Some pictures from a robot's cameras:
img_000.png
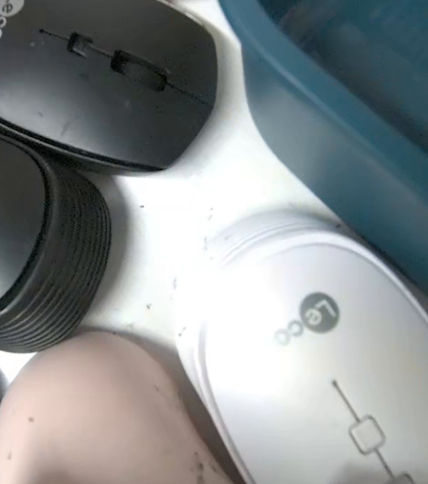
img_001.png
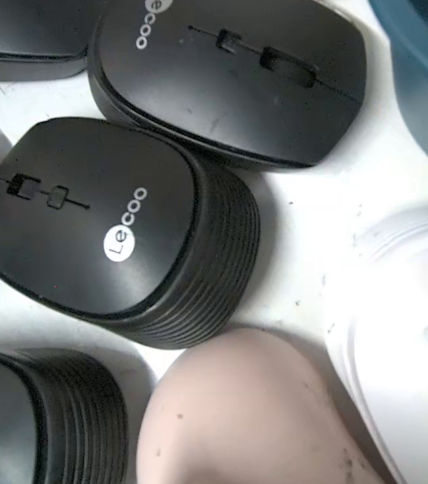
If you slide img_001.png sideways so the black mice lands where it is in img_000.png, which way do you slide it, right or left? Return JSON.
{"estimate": "left"}
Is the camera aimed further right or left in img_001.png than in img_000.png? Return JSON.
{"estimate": "left"}
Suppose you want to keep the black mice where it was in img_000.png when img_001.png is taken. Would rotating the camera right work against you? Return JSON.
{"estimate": "no"}
